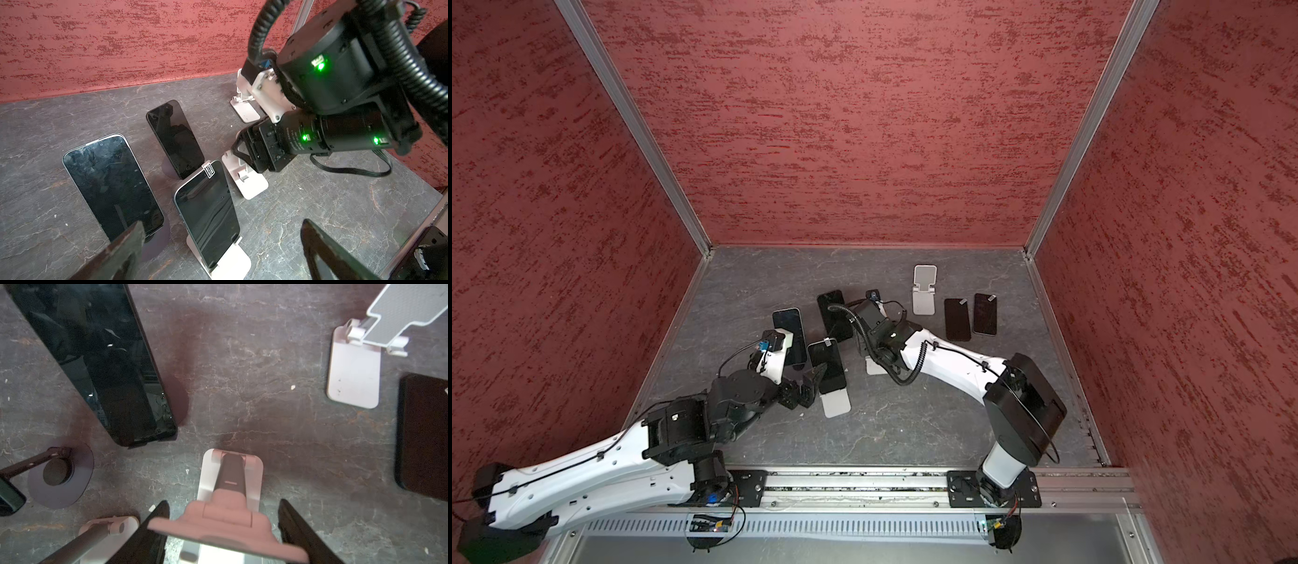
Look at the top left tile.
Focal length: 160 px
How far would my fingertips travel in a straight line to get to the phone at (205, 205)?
roughly 111 mm

